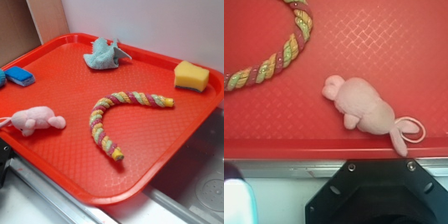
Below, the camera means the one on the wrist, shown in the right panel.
Prompt: How far off is point 389,150 from whoever took this picture in mm? Number only.
Response: 280

Prompt: How far off is the pink plush mouse at pixel 366,107 from whoever took this picture in mm? Number only.
Response: 267

Prompt: How far off is point 404,17 from whoever took this picture in mm? Number only.
Response: 288

Prompt: How far off is point 281,193 from whoever took this picture in mm? Number only.
Response: 311

Prompt: How far off is point 318,57 from whoever took this picture in mm? Number only.
Response: 295

Prompt: How far off is point 435,25 from whoever took this picture in mm? Number only.
Response: 286

Prompt: Between point 305,52 and the pink plush mouse at pixel 366,107, what's the distance in mm? Number only.
Response: 91

